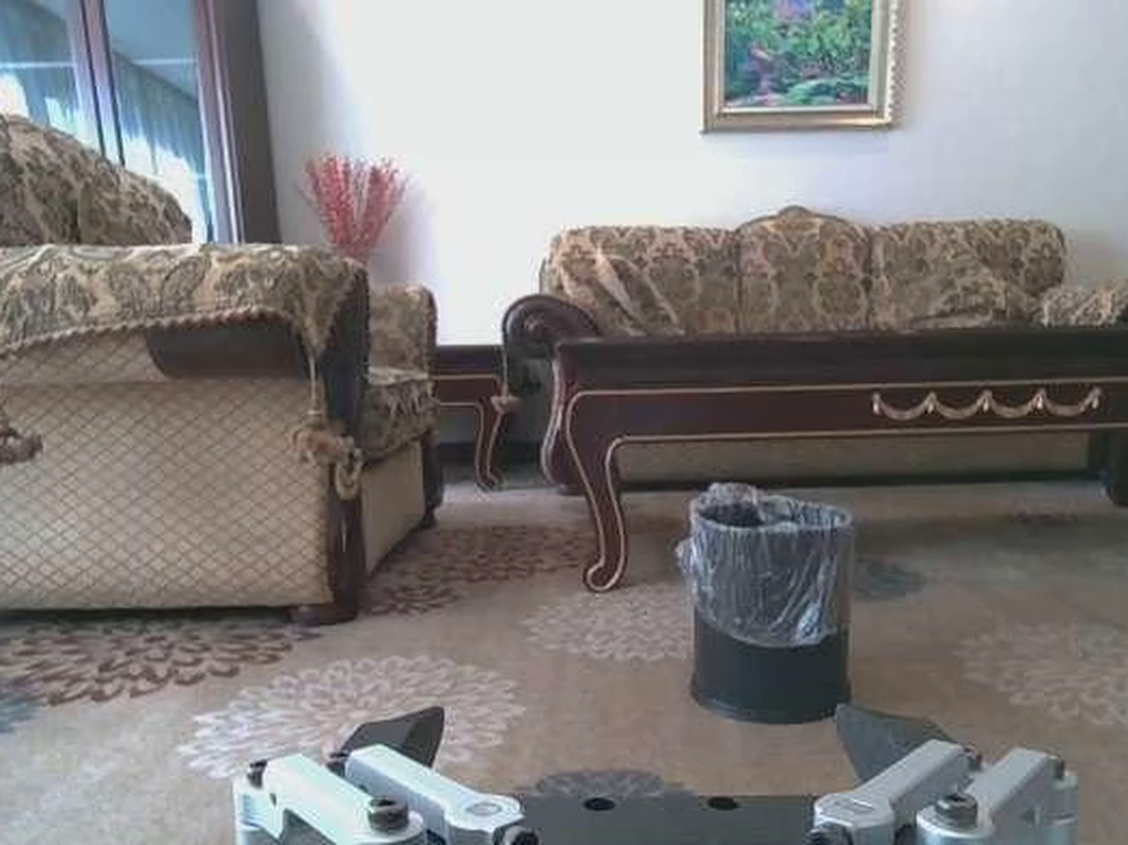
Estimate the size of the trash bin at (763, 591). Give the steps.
Physical size ≈ 32.5 cm
Opposite edges: (760, 720), (767, 494)
Size in pixels = √((767 - 760)² + (720 - 494)²) = 226 px
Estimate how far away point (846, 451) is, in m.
2.70
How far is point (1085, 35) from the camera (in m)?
3.39
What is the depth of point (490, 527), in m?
2.37
